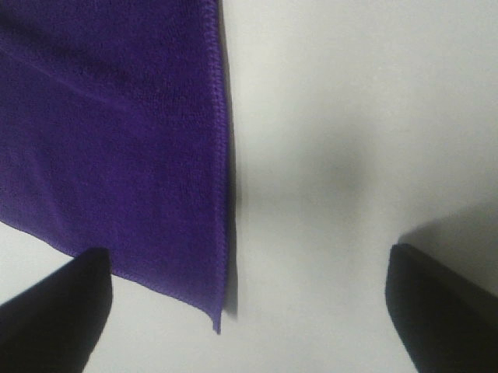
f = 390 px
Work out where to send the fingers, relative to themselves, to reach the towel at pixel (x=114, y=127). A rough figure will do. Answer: 55mm left, 32mm up, 58mm forward
